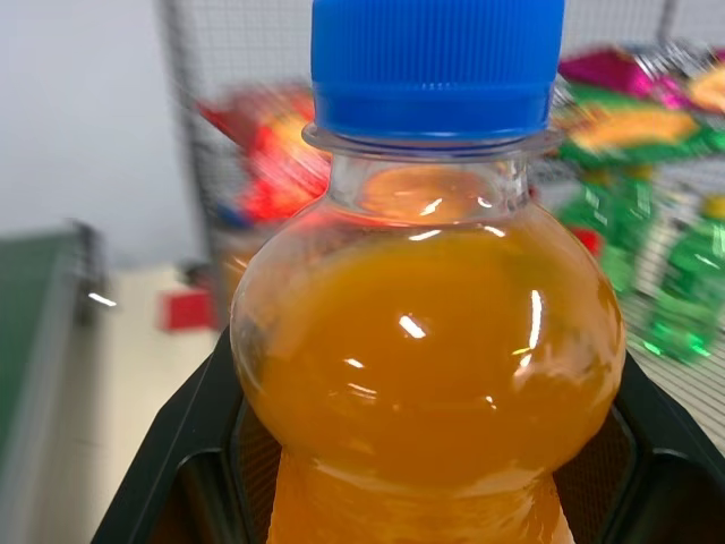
does the surface at (570,129) sit closer to the lens than the surface at (283,428) does
Answer yes or no.
=> No
How far into the scene is the surface at (287,236), counting from the camera? Round it.
=> Roughly 7 centimeters
the depth at the surface at (621,389)? Round it.
=> Roughly 7 centimeters
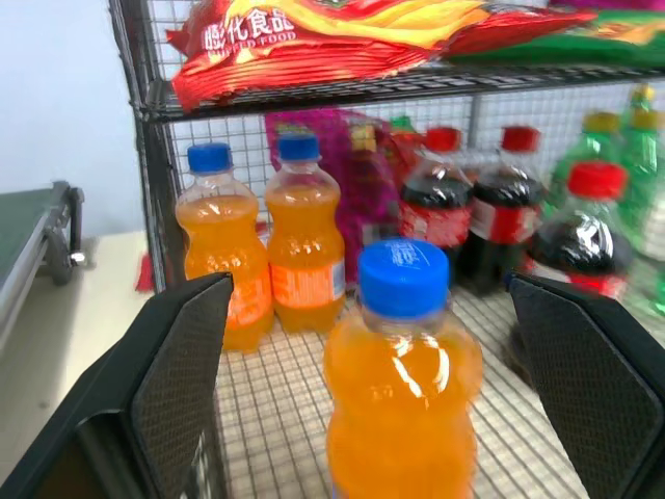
does the surface at (342,464) sit closer to the lens than the surface at (198,268) does
Answer yes or no.
=> Yes
How far into the scene is the surface at (475,215), counting from the camera? Round it.
=> Roughly 36 centimeters
the depth at the surface at (316,173)? Round it.
=> Roughly 32 centimeters
